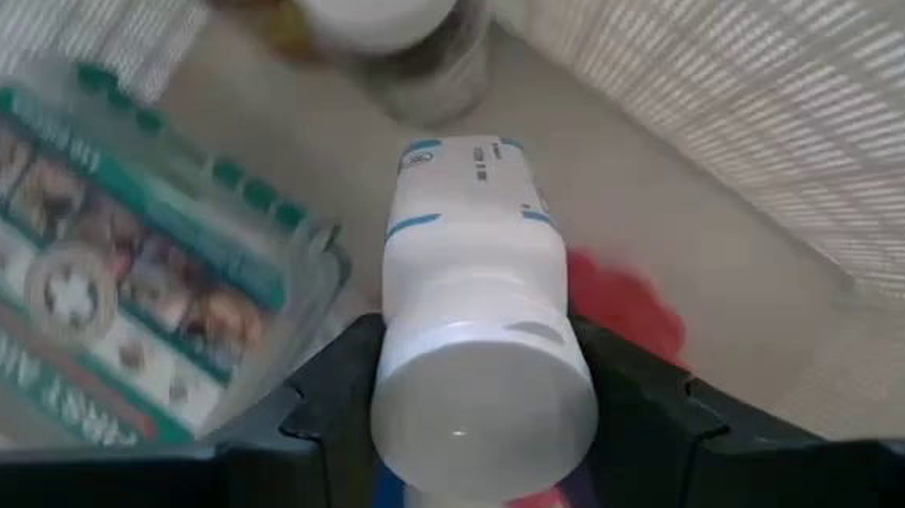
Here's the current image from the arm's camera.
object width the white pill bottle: 3.6 centimeters
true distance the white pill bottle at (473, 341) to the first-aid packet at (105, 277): 15.9 centimeters
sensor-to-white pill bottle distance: 7.8 centimeters
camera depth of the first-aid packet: 18.0 centimeters
